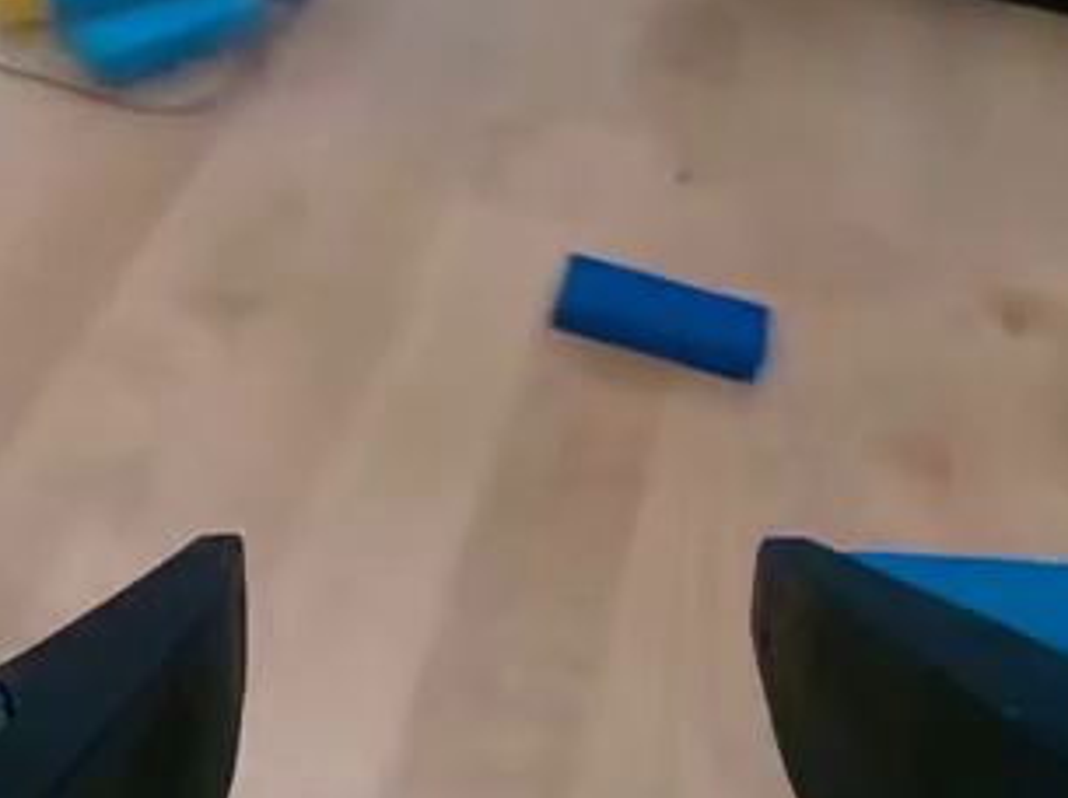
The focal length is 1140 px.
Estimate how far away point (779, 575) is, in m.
0.101
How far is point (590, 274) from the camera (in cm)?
38.7
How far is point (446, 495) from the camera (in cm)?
34.5
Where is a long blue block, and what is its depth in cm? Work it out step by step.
Pixel: (131, 47)
Edges: (80, 60), (264, 6)
Span in the image = sqrt((264 - 80)^2 + (60 - 6)^2) = 192 px
True span ≈ 8.0 cm
Depth = focal length * true span / span in the image = 1140 * 8.0 / 192 = 47.5 cm
